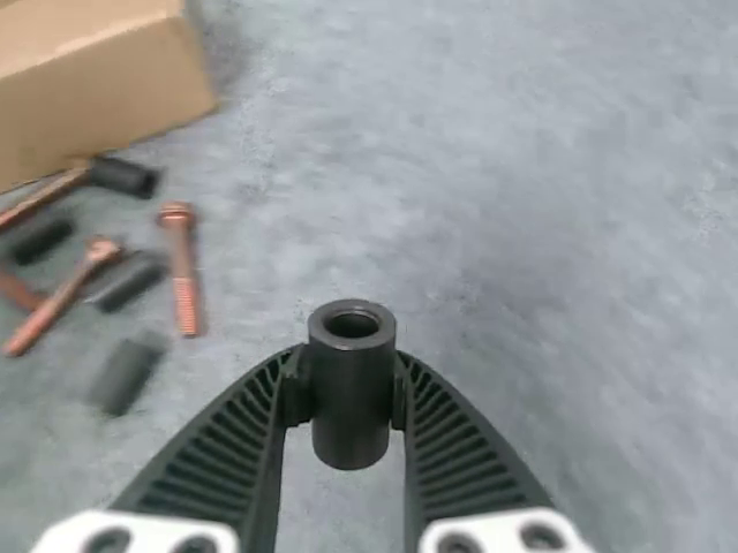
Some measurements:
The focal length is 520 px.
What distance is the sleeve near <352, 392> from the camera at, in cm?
I'd say 11.6cm.

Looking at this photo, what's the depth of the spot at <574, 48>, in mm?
The spot at <574, 48> sits about 318mm away.

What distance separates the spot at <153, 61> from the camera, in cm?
I'd estimate 26.5cm.

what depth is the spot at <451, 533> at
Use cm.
The spot at <451, 533> sits about 7.2cm away.

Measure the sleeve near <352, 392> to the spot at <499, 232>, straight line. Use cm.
Roughly 17.3cm in a straight line.

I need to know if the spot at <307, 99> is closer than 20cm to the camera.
No.

